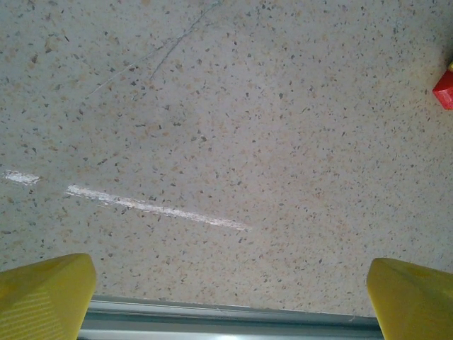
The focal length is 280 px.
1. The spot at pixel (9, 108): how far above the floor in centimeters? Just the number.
0.0
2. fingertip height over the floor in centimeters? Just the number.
11.8
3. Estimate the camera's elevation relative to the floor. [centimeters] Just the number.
19.0
